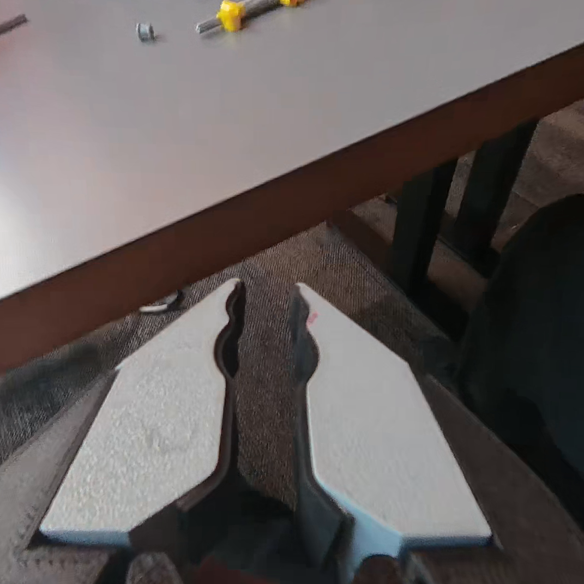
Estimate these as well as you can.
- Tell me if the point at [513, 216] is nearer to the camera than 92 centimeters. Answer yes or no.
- no
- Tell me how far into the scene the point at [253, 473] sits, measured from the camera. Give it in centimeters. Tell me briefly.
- From the lens, the point at [253, 473] is about 80.7 centimeters away.
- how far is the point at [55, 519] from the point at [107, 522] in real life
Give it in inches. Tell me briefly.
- Going straight from the point at [107, 522] to the point at [55, 519] covers 0.3 inches.
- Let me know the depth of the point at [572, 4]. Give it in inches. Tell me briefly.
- Measured from the camera, the point at [572, 4] is 9.4 inches away.
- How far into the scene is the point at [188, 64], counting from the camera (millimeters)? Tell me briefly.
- The estimated depth of the point at [188, 64] from the camera is 237 millimeters.
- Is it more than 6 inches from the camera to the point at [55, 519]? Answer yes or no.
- no
